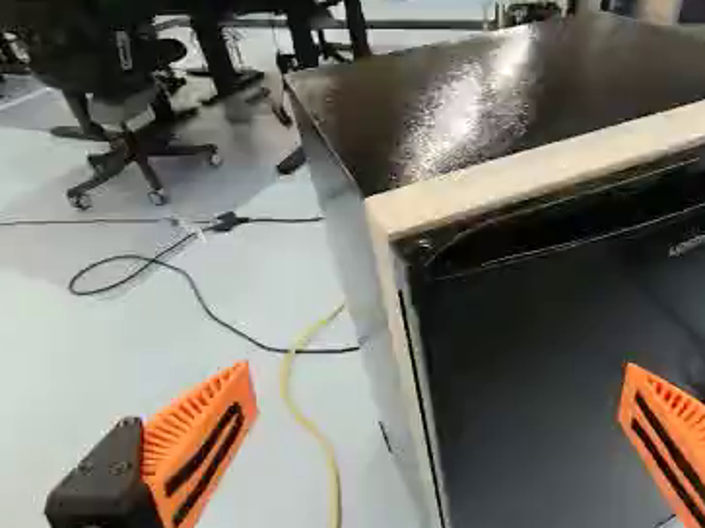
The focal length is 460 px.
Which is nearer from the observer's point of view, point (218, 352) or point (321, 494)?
point (321, 494)

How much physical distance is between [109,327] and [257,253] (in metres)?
0.494

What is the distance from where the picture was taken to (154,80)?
201.2 cm

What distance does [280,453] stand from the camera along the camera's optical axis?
106.9cm

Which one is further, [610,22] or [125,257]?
[125,257]

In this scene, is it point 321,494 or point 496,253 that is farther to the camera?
point 321,494

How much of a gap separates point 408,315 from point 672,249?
20.7cm

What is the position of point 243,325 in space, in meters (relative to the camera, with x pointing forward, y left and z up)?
(1.449, 0.311, -0.184)

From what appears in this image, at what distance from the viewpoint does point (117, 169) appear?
242.1 centimetres

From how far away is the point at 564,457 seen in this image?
45.3 centimetres

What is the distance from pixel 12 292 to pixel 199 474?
2.031 meters

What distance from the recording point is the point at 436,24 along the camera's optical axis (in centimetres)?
409.5

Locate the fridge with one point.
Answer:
(610,391)

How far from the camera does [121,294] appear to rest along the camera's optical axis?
170.5 cm

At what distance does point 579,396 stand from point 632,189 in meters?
0.204

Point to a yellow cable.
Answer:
(335, 509)

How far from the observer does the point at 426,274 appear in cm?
27.5

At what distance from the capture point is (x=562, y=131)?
0.352 metres

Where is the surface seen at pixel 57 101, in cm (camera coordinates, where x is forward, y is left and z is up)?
(374.5, 205.9, 114.8)
